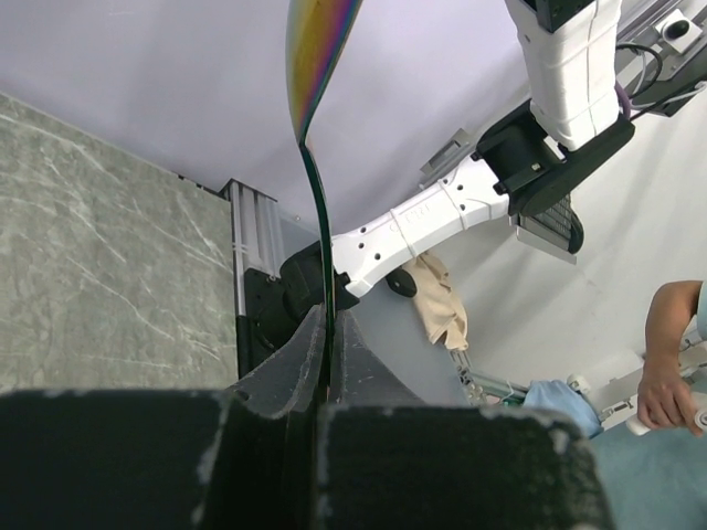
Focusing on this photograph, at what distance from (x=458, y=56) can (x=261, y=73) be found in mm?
295

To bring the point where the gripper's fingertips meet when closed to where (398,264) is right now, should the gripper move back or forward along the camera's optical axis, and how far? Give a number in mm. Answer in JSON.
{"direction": "forward", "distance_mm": 324}

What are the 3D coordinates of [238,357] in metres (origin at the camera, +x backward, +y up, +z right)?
(-0.508, -0.105, -0.134)

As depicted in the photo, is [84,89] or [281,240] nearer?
[84,89]

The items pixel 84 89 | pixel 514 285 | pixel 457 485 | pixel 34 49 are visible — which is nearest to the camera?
pixel 457 485

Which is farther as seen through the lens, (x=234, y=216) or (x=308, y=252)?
(x=234, y=216)

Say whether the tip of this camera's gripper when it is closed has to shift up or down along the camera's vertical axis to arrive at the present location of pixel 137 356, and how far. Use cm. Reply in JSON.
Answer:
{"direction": "down", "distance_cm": 6.9}

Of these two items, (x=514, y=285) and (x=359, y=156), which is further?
(x=514, y=285)

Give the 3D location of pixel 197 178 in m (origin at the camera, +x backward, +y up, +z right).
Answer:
(-0.689, 0.143, -0.248)

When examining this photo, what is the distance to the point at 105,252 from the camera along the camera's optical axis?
46.6 cm

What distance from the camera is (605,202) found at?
1117mm

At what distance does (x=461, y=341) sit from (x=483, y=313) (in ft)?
1.51

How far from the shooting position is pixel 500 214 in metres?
0.45

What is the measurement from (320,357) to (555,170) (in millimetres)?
393

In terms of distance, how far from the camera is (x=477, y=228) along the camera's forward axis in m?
1.05

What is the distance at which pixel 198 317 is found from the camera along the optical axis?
500 millimetres

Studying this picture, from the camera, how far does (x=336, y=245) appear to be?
0.48 meters

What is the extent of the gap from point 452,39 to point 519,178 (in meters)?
0.31

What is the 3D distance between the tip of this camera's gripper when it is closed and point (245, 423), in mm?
108

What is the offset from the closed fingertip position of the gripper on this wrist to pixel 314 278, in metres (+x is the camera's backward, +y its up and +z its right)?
(-0.327, 0.006, -0.036)

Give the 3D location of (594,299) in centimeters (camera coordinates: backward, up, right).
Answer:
(-146.9, -11.0, 83.1)

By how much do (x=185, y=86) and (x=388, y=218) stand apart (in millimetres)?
348

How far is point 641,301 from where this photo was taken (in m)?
1.55

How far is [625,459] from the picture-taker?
0.81 m

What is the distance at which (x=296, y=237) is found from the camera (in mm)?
752

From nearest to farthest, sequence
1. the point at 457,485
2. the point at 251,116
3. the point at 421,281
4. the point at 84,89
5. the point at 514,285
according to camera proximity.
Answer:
the point at 457,485 < the point at 84,89 < the point at 251,116 < the point at 421,281 < the point at 514,285

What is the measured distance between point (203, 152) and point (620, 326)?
5.451 ft
